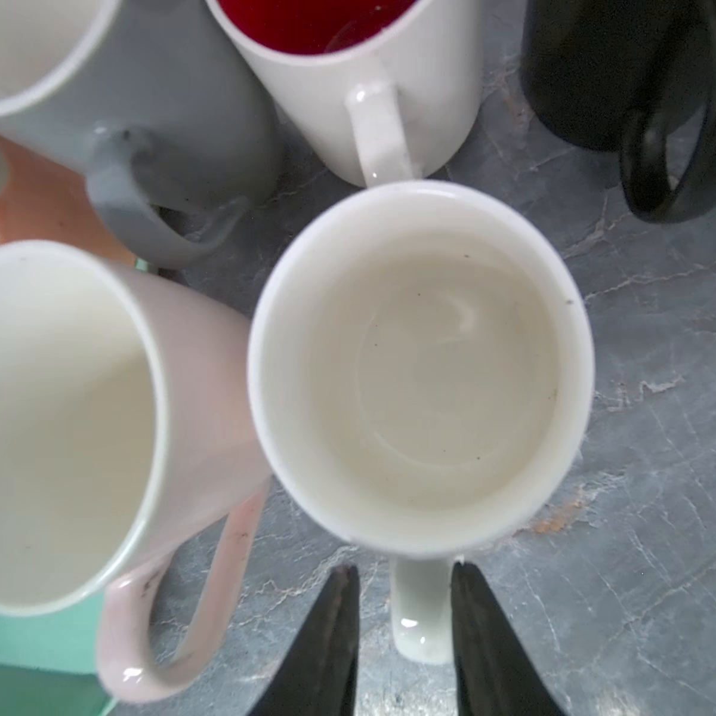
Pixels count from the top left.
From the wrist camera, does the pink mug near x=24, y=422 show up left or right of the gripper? left
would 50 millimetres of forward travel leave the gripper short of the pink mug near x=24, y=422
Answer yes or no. no
